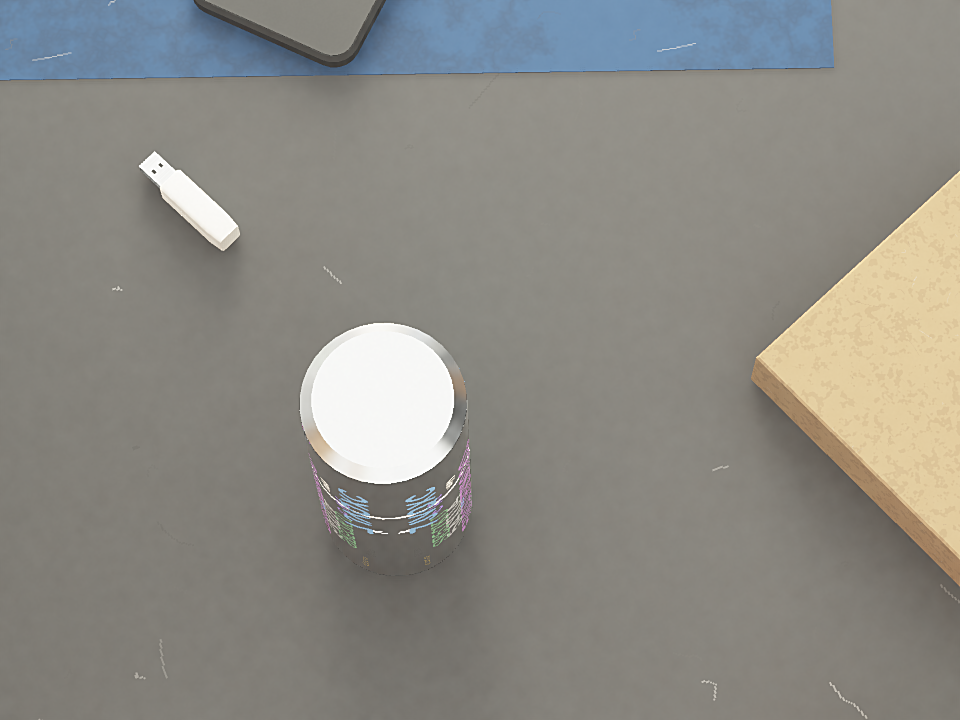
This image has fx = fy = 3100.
Estimate the camera's range to the plug located at (191, 202). Write numbers in words.
One hundred thirteen centimetres
Taking depth into account, what's the distance between the plug located at (191, 202) and pixel (632, 410)? Write numbers in words.
Eighteen centimetres
Say the depth of the can located at (389, 447). Write numbers in words.
Ninety-seven centimetres
Under 70 centimetres from the camera, pixel (256, 237)?
No
What's the distance from my viewpoint to pixel (429, 638)? Write numbers in words.
One hundred nine centimetres
